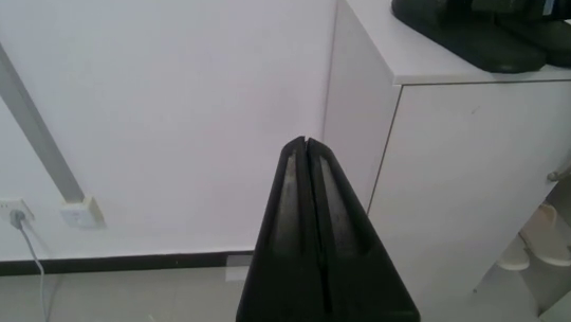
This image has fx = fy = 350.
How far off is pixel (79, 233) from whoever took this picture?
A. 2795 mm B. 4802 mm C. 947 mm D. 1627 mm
C.
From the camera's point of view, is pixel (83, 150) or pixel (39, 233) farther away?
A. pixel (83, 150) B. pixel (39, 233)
B.
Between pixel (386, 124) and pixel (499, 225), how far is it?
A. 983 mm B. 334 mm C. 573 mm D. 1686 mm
B.
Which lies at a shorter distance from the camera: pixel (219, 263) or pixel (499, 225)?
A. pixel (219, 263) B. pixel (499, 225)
B.
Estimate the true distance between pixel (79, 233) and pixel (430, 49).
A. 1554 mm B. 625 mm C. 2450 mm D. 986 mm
D.
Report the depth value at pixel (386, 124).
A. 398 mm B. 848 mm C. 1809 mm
A.
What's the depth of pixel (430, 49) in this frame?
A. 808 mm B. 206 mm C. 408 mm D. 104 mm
C.
